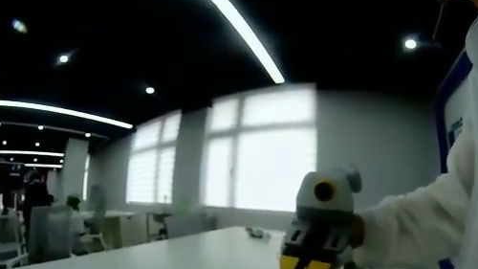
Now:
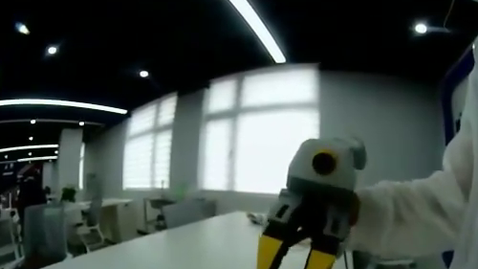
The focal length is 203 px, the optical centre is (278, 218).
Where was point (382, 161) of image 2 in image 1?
[378, 176]
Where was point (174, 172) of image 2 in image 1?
[177, 188]
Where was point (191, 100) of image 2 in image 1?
[194, 118]
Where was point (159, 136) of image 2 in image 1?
[163, 152]
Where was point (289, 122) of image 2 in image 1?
[287, 140]
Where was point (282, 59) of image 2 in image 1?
[281, 79]
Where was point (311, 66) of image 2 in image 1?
[308, 86]
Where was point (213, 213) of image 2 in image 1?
[214, 227]
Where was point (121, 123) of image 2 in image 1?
[126, 137]
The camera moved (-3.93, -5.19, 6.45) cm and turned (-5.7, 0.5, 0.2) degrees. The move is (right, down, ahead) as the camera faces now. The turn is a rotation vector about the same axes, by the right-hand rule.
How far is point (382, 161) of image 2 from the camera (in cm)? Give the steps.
Match in image 1: (378, 176)
Lens distortion: too large to triangulate
Estimated depth ~ 209.4 cm
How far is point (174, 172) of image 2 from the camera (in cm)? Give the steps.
Match in image 1: (177, 188)
Lens distortion: too large to triangulate
Estimated depth ~ 296.5 cm
